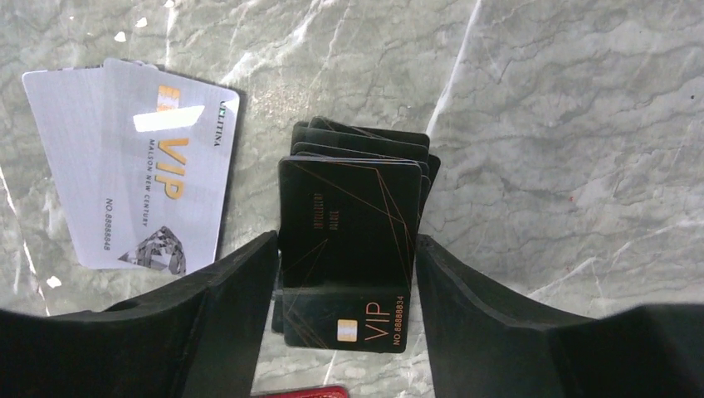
The gripper must shift which way to line up with the thin credit card at (169,114), left or right?
I'd say left.
Along the approach direction, how far must the gripper still advance to reach the thin credit card at (169,114)? A rough figure will do.
Around 3 centimetres forward.
